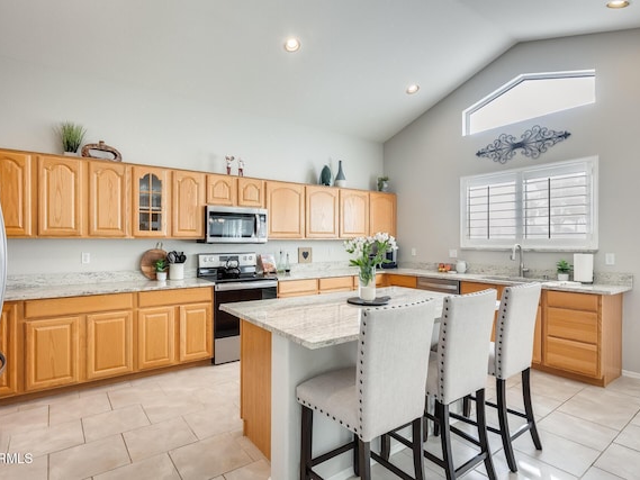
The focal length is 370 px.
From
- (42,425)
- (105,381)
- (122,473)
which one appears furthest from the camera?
(105,381)

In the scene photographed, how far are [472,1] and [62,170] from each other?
4.06 meters

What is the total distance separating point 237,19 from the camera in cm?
329

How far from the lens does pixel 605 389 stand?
329cm

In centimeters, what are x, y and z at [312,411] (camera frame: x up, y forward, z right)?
(-84, 181, -4)

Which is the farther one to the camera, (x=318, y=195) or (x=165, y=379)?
(x=318, y=195)

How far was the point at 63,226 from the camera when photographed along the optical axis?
10.6 feet

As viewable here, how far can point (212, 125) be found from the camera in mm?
4377

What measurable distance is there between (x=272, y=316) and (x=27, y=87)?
3.28m

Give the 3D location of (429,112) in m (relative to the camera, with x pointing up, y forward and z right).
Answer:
(1.84, 5.37, 1.58)

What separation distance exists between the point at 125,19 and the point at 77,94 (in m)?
0.99

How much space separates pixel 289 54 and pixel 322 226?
2154 millimetres

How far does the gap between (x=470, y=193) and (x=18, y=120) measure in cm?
502

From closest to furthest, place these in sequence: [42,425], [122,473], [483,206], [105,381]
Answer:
1. [122,473]
2. [42,425]
3. [105,381]
4. [483,206]

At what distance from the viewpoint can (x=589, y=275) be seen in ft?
12.2

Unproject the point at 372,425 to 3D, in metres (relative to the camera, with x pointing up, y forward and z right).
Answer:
(-0.77, 1.53, 0.22)

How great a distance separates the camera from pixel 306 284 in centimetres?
451

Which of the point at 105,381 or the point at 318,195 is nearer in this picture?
the point at 105,381

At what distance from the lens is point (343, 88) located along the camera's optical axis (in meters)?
4.51

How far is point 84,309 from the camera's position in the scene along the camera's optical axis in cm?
309

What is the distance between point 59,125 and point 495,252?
4991mm

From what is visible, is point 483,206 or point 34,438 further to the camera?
point 483,206

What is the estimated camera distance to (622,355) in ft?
12.0
